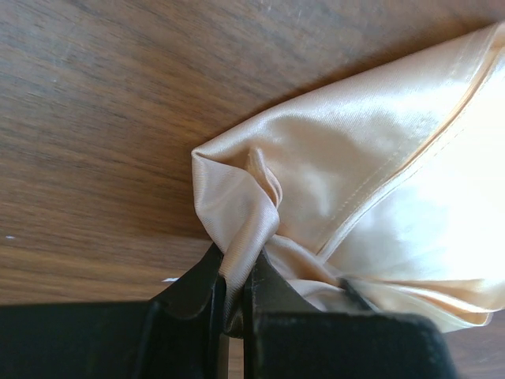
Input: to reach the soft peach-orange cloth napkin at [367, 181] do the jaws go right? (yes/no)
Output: yes
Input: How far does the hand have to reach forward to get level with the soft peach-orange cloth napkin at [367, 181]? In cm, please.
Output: Estimated 2.4 cm.
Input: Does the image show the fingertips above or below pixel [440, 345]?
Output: In the image, the fingertips are above pixel [440, 345].
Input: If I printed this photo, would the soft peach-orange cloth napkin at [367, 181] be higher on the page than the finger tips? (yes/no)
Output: Yes.
